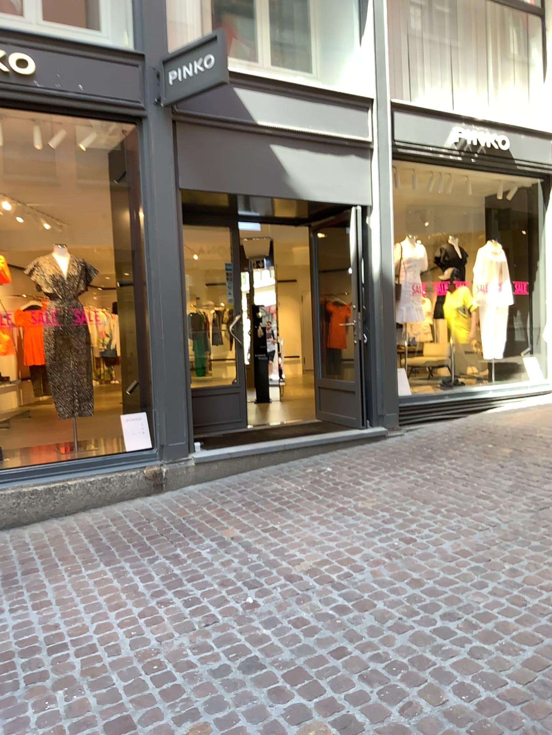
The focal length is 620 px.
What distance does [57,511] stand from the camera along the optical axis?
456 cm

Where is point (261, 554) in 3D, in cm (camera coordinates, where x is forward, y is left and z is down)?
(353, 9, 108)

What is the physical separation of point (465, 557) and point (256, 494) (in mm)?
1893

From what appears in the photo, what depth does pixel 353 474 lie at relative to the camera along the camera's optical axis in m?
4.96

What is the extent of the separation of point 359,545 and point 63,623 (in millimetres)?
1603

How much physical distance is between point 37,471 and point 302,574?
8.58 ft

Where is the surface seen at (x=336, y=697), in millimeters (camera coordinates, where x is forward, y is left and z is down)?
(2170, -209, 1172)

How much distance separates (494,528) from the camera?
11.6 feet

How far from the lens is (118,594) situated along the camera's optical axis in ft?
10.5

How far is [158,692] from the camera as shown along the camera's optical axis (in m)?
2.32

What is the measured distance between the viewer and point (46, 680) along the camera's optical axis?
249cm

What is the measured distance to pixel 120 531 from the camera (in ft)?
13.5

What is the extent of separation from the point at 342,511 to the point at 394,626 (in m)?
1.52

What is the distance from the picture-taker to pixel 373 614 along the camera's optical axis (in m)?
2.72

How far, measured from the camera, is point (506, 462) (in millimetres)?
4754

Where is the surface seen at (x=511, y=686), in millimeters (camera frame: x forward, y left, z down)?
(2146, -817, 1119)
